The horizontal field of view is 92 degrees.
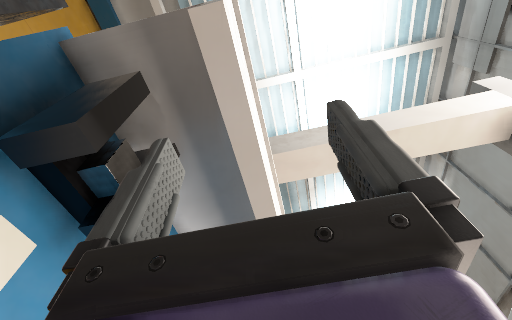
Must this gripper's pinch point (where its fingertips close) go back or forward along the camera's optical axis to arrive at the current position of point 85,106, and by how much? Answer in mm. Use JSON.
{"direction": "forward", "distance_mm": 155}

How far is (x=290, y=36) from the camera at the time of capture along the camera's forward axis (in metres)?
1.933

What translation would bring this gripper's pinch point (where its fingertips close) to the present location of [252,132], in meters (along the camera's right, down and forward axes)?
(-0.002, -0.027, 0.206)

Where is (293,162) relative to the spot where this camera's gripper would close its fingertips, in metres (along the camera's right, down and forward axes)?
(0.169, 0.024, 0.933)

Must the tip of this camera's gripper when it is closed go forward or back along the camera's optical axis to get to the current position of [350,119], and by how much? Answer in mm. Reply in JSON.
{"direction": "back", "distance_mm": 34}

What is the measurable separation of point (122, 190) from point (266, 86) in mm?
2148

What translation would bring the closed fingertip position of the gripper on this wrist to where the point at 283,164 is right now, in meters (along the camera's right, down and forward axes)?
(0.125, 0.032, 0.937)

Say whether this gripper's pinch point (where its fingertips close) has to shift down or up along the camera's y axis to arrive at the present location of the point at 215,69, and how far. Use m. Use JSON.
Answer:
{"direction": "up", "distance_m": 0.100}

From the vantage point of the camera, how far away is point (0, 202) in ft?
0.995

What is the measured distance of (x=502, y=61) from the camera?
1716mm

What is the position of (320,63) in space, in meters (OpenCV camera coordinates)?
(0.554, -0.829, 2.117)

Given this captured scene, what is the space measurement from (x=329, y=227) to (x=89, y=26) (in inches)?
95.69

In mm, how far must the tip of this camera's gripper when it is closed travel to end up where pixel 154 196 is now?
64

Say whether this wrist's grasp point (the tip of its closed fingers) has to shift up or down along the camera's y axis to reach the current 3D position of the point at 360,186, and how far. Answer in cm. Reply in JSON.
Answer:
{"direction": "down", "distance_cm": 2.4}

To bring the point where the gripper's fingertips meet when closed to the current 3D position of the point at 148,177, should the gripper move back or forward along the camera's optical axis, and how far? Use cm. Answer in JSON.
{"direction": "back", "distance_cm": 3.5}

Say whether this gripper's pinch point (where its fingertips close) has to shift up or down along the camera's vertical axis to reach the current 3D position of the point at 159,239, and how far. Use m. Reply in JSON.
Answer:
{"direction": "down", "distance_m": 0.035}

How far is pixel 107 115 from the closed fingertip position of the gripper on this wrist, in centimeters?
25.5

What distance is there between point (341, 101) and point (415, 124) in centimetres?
106.8

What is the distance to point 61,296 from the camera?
0.062 m

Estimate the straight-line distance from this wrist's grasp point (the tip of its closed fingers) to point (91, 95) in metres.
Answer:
0.315
